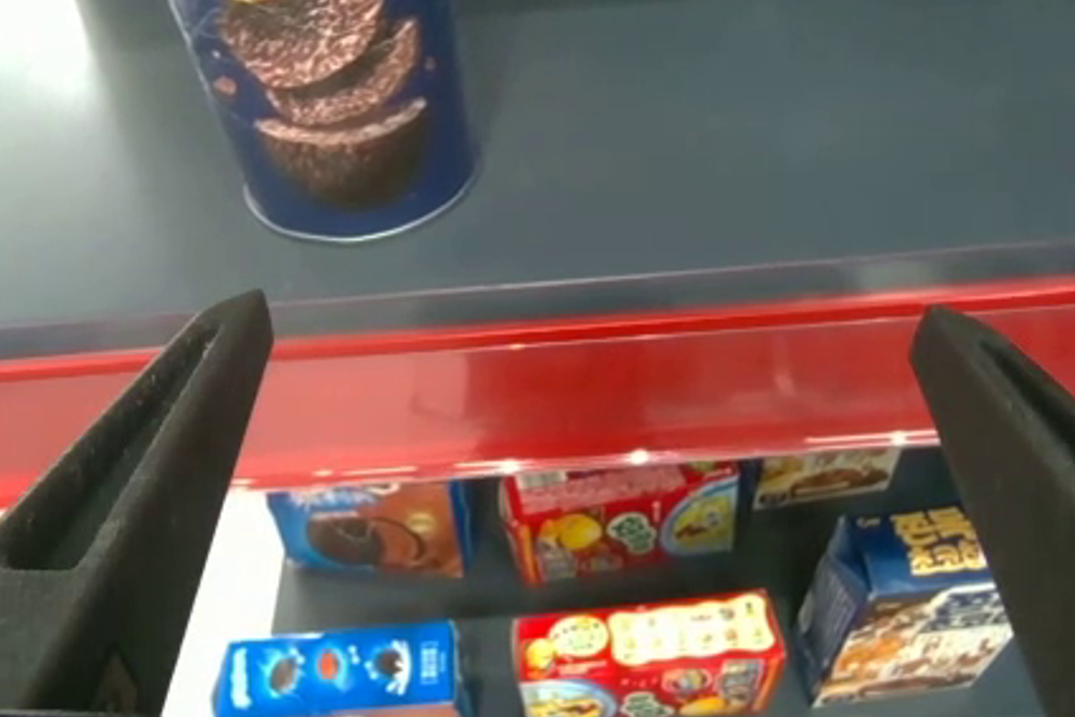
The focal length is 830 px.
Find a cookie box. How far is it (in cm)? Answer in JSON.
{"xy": [635, 665], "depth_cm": 45.2}
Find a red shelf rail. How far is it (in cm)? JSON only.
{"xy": [754, 378], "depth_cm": 20.1}
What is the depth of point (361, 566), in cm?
59.0
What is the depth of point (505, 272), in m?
0.203
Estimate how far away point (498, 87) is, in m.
0.258
